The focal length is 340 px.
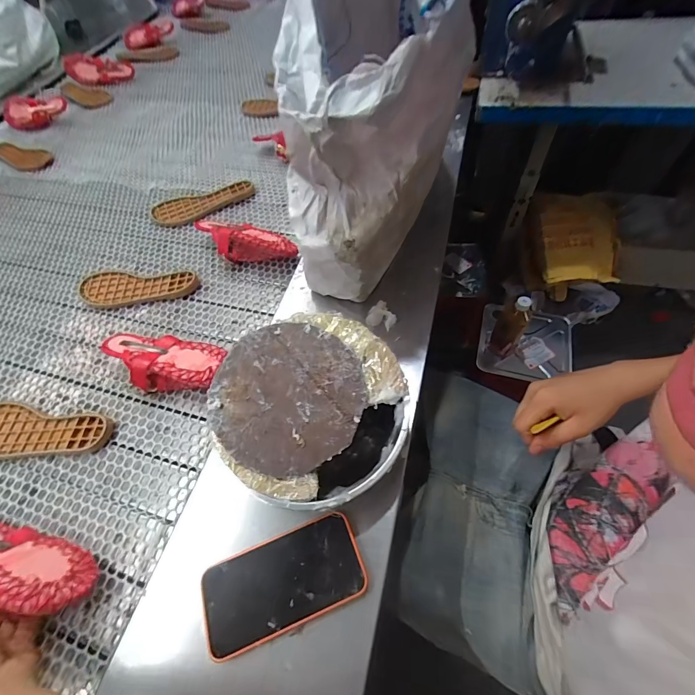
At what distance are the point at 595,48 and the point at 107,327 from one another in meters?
1.279

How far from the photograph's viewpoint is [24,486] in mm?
453

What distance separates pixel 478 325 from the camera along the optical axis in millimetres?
1205

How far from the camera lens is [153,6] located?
1.385 m

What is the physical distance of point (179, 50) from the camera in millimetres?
1105

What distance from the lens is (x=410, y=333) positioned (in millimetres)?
503

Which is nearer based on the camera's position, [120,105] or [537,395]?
[537,395]

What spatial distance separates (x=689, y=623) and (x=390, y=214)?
0.422 m

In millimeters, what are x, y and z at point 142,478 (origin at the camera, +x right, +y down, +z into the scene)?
(-270, 172, 448)

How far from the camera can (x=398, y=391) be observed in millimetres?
389

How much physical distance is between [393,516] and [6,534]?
0.450m

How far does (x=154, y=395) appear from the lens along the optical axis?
1.673ft

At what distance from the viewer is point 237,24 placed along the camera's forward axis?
1188 mm

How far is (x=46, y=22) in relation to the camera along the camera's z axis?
1026mm

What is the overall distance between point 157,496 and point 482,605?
0.432 metres

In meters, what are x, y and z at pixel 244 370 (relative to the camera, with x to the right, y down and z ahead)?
(-0.126, 0.028, 0.415)

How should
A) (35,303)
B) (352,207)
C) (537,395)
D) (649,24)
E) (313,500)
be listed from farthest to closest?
(649,24)
(35,303)
(352,207)
(537,395)
(313,500)

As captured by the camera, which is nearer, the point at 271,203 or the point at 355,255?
the point at 355,255

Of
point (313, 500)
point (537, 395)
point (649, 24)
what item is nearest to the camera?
point (313, 500)

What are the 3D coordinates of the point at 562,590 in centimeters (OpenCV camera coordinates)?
(23.6, 26.7, 37.4)

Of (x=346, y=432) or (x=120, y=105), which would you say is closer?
(x=346, y=432)

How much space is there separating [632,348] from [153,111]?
5.930 feet

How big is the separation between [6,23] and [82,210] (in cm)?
69.7
